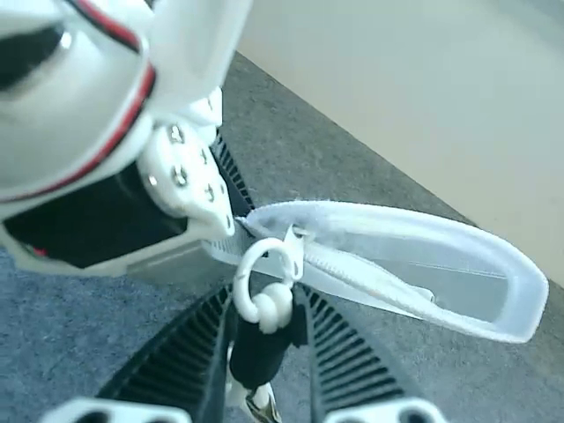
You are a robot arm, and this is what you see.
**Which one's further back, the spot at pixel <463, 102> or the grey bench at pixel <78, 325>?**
The spot at pixel <463, 102>

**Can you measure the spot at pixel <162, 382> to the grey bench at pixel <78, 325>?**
Roughly 20.6 cm

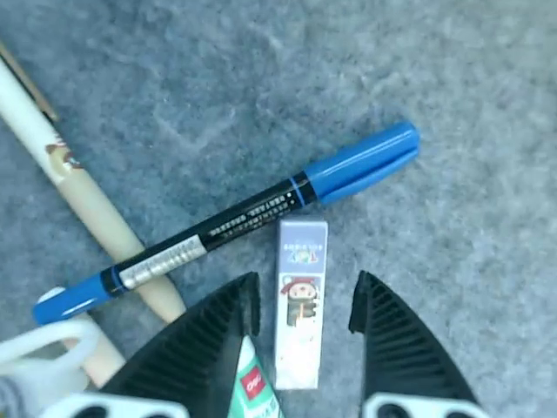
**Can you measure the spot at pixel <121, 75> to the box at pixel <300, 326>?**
Roughly 10.9 cm

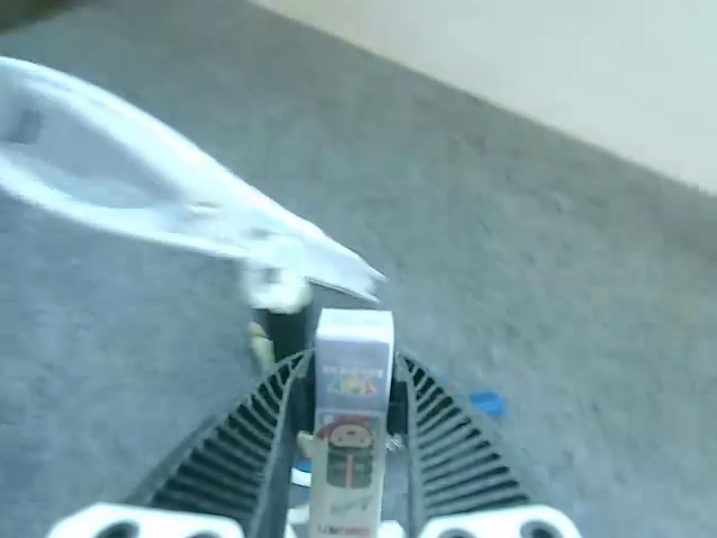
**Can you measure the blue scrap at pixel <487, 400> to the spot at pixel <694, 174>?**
Roughly 28.8 cm

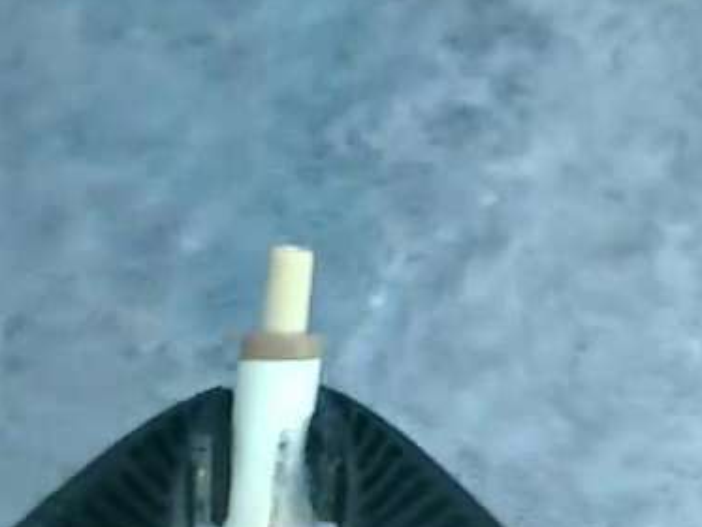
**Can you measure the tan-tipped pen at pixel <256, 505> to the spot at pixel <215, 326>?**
Roughly 3.1 cm

